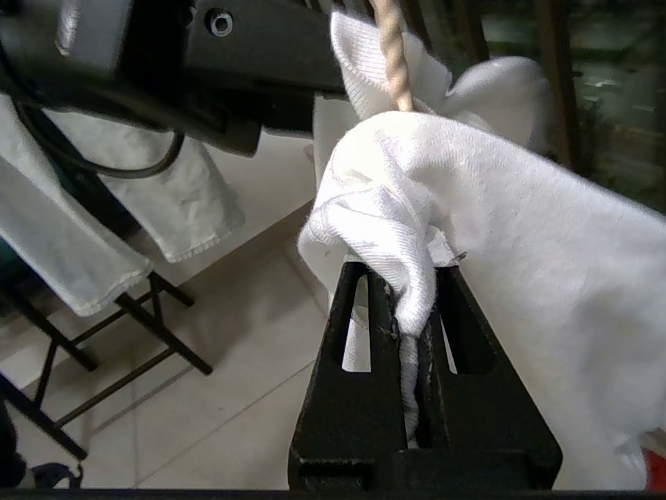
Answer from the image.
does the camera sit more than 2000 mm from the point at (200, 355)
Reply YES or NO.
NO
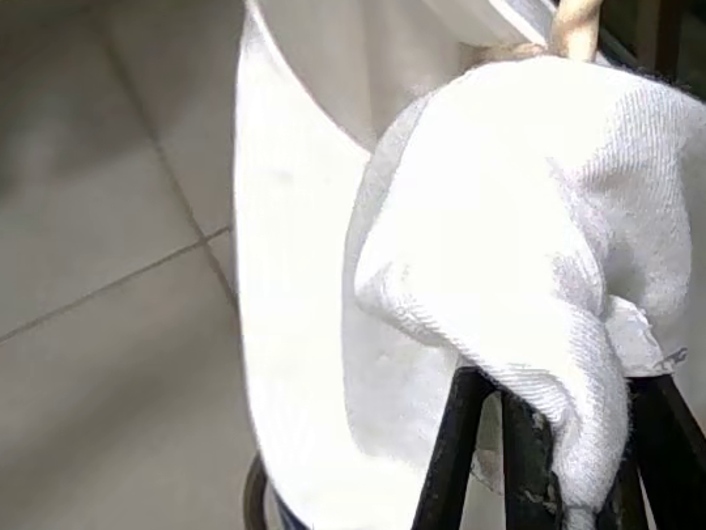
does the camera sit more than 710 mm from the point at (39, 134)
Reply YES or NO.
YES
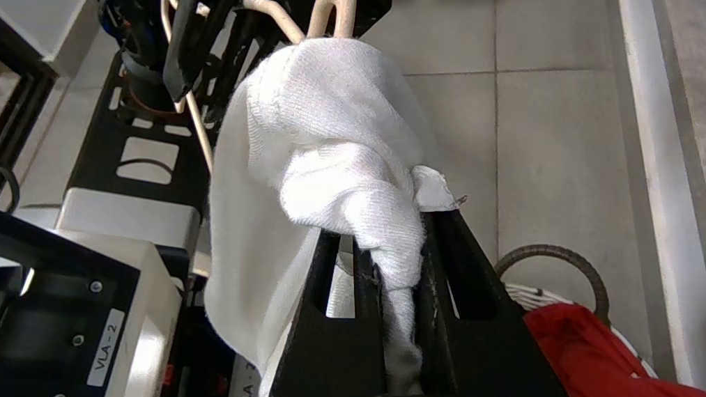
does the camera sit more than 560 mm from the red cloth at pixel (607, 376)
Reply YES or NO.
NO
